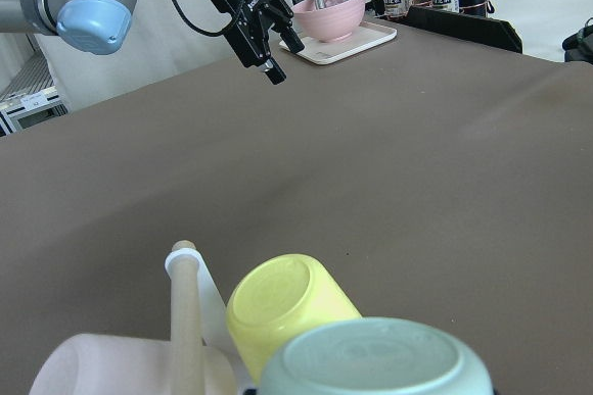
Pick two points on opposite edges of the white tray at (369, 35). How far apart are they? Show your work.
Physical size: about 24.7 cm
Edge pixels: (299, 55), (396, 30)
Size in pixels = sqrt((396 - 299)^2 + (55 - 30)^2) = 100 px
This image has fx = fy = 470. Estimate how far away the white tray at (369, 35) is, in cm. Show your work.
Distance from the camera = focal length * physical size / size in pixels = 470 * 24.7 / 100 = 116.1 cm
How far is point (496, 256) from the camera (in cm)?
44.2
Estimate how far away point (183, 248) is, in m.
0.263
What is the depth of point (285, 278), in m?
0.246
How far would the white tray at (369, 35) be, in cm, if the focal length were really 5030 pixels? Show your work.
Distance from the camera = focal length * physical size / size in pixels = 5030 * 24.7 / 100 = 1242.4 cm
